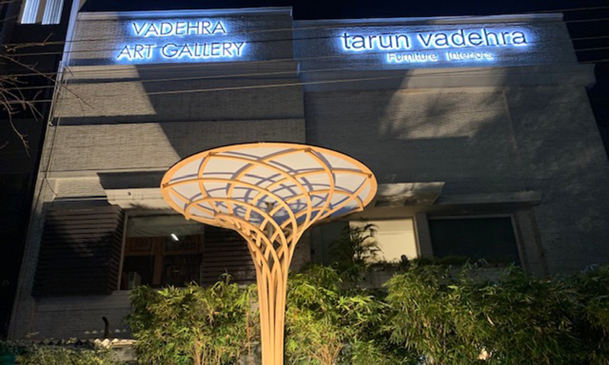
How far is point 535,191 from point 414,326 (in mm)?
5928

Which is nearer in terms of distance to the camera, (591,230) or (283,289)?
(283,289)

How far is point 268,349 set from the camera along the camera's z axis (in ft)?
19.3

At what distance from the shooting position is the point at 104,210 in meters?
9.28

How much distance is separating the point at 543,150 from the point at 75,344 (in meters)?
9.66

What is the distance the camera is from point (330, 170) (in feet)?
17.9

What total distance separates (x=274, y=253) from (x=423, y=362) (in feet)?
6.93

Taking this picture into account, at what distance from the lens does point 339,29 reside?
11906 millimetres

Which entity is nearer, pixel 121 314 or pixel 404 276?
pixel 404 276

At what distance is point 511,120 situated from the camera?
11109 millimetres

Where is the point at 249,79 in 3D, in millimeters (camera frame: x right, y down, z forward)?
(-1210, -2267, 10922)

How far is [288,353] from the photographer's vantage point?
6559 mm

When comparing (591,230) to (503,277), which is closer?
(503,277)

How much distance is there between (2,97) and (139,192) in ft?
15.6

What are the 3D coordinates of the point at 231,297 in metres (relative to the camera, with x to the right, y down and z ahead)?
(-0.97, 1.55, 6.70)

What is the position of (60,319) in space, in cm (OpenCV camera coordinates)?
(-427, 240, 873)

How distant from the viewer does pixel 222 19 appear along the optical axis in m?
11.8

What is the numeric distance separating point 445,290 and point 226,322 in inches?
112

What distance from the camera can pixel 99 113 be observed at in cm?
1048

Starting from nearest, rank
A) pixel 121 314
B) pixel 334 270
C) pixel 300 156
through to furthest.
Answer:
pixel 300 156 → pixel 334 270 → pixel 121 314

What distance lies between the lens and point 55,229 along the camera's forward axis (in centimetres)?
922

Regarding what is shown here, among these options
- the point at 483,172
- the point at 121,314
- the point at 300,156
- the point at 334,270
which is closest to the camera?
the point at 300,156

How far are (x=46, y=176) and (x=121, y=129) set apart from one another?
1691 millimetres
